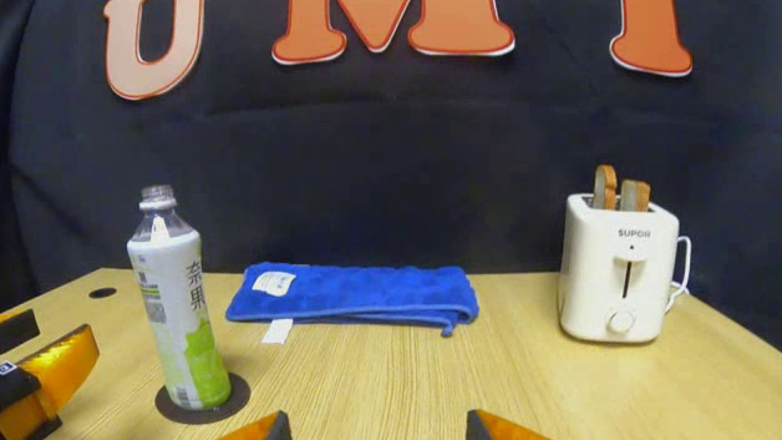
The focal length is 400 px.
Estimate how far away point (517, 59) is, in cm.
53.5
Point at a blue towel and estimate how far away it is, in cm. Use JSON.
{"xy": [311, 293], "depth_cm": 57.6}
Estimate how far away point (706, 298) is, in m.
0.606
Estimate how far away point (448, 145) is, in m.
0.607
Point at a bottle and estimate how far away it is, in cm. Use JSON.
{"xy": [162, 249], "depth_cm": 28.9}
